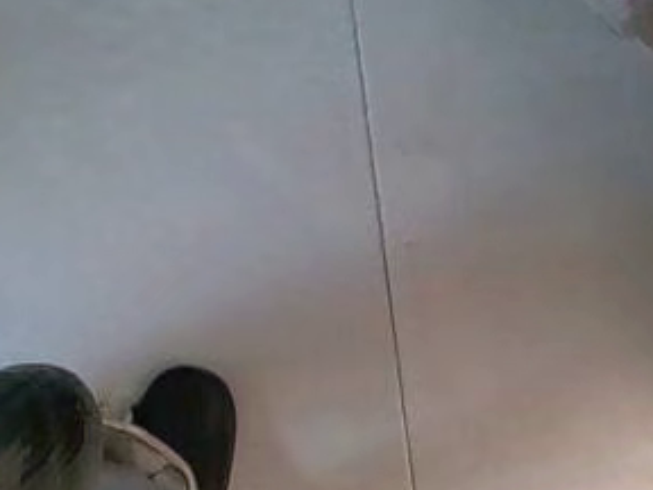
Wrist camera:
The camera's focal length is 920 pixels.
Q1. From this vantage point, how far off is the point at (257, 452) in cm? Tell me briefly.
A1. Estimated at 64.0 centimetres.

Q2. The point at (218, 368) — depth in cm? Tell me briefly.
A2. Roughly 64.0 centimetres.

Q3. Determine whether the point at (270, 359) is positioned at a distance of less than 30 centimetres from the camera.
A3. No

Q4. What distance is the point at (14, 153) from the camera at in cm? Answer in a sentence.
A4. The depth is 64.0 centimetres.

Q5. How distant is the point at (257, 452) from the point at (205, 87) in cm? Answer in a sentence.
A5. The distance is about 25.5 centimetres.

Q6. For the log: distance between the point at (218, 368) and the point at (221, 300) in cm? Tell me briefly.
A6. Straight line: 4.8 centimetres.

